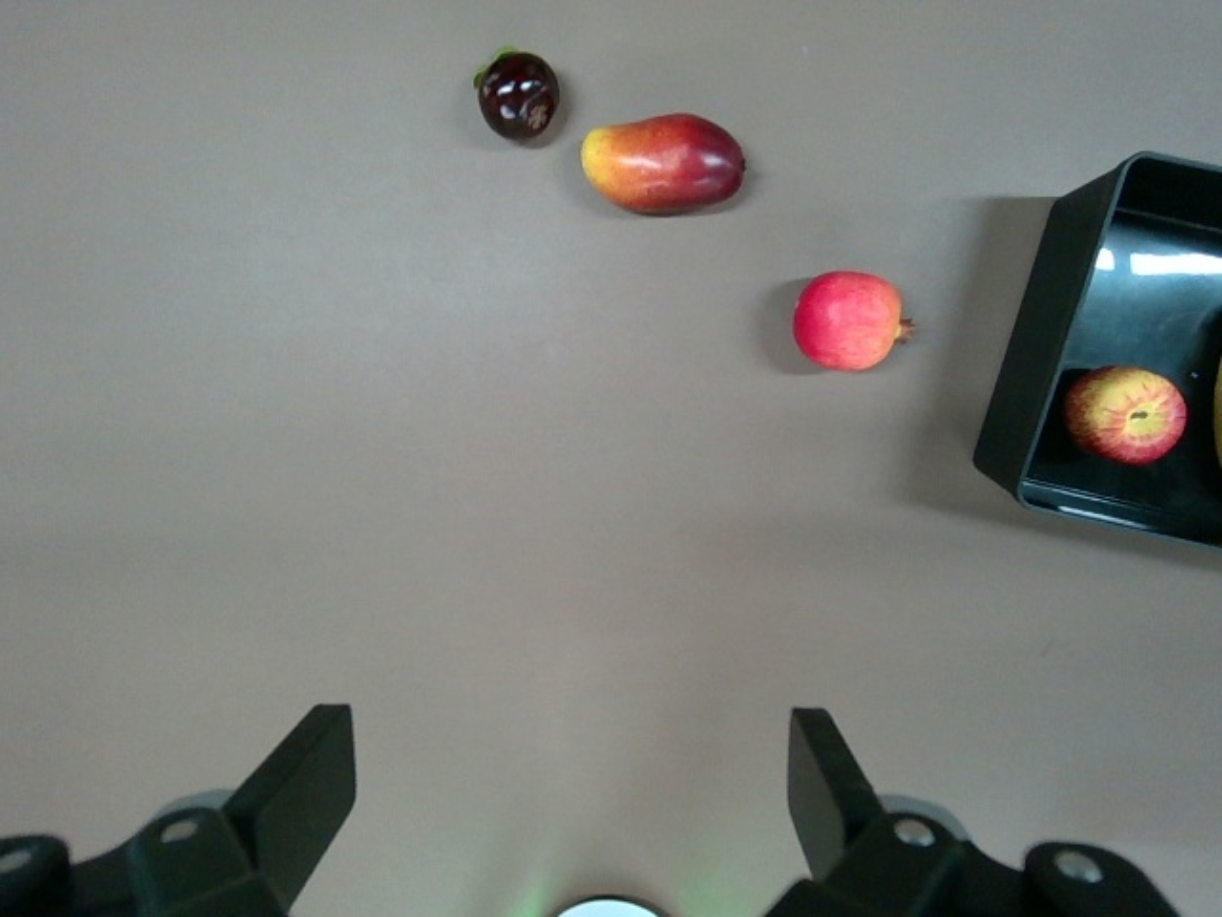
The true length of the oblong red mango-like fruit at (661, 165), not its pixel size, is 11.5 cm.
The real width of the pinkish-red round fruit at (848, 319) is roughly 8.2 cm.
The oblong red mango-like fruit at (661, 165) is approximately 6.8 cm in width.
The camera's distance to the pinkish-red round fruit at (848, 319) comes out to 52.9 cm.
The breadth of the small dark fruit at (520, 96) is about 6.2 cm.
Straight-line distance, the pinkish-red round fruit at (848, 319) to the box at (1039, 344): 14.4 cm.
